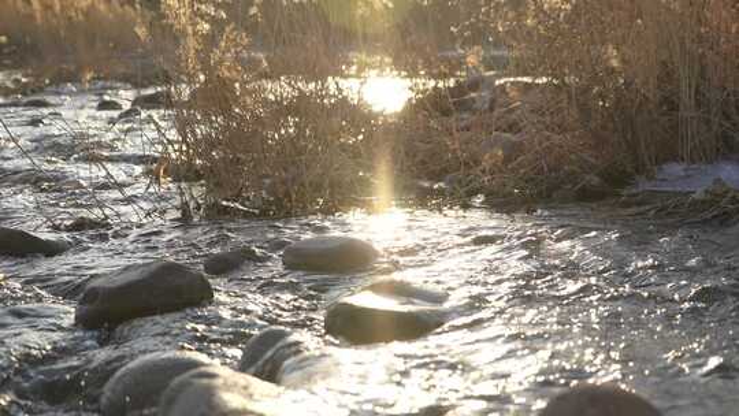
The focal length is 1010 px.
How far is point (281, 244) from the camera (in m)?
3.967
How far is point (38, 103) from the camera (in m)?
10.473
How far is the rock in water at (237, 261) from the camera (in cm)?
363.5
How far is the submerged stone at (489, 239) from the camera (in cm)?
383.8
